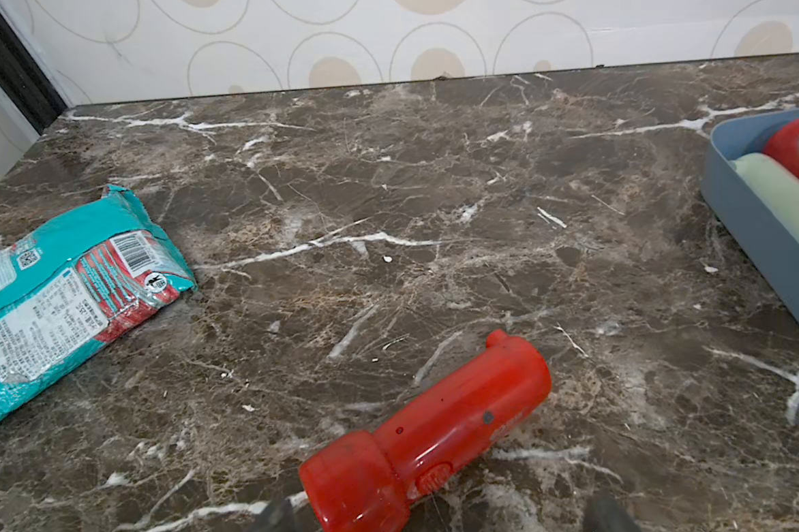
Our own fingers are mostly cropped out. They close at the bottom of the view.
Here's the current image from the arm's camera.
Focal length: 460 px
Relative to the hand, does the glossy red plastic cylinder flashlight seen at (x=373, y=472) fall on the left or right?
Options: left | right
left

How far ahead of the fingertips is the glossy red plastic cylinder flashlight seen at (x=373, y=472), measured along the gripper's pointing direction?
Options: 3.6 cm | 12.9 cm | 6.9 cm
6.9 cm

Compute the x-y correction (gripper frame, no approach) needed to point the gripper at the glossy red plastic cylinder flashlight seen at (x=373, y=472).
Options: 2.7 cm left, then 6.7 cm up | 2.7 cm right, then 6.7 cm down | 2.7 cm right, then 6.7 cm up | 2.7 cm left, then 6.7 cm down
2.7 cm left, then 6.7 cm down

